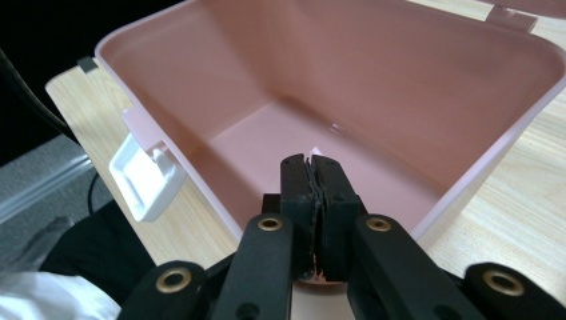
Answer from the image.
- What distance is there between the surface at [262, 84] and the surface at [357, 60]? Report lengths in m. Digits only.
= 0.113
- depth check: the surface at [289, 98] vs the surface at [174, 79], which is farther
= surface at [289, 98]
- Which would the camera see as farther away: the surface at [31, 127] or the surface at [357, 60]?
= surface at [31, 127]
